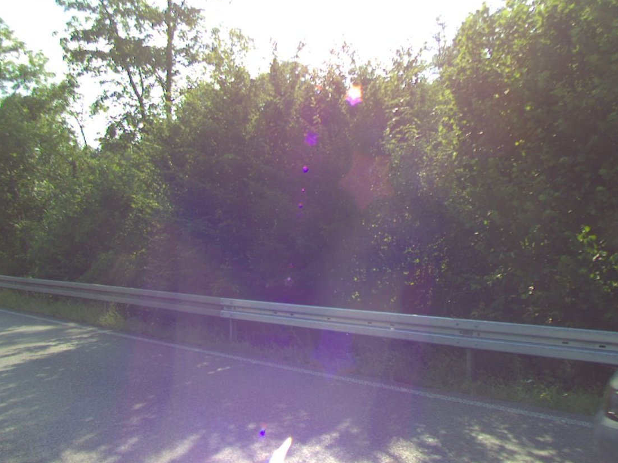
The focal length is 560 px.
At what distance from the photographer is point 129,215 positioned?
14.9 metres

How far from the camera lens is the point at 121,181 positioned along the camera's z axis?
51.0 feet

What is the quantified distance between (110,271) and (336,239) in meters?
6.47

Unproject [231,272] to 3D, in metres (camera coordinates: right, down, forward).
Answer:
(-1.42, 0.72, 10.09)

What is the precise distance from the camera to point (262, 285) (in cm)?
1008

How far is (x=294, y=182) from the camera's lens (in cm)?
1011

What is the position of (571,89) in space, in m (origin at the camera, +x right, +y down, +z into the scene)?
(2.69, -1.43, 5.92)

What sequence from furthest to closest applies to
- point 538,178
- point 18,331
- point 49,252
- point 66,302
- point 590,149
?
point 49,252 > point 66,302 > point 18,331 > point 538,178 > point 590,149

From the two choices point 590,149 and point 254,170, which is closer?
point 590,149

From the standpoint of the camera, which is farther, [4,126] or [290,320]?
[4,126]

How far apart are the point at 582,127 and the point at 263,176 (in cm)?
558

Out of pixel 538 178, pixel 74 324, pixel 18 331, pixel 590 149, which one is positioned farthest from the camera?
pixel 74 324

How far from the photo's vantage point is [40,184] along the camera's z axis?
19534 mm

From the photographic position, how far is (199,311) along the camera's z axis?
9221mm

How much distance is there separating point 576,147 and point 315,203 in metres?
4.26

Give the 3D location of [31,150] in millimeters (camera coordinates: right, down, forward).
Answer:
(-9492, -2698, 18905)

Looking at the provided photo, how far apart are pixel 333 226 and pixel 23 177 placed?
16.1 m

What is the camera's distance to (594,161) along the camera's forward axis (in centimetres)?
624

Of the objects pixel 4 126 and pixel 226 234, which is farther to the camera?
pixel 4 126

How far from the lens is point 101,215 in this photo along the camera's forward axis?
572 inches

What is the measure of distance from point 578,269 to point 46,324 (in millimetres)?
9041

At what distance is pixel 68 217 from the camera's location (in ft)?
53.9

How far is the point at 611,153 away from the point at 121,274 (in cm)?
1178
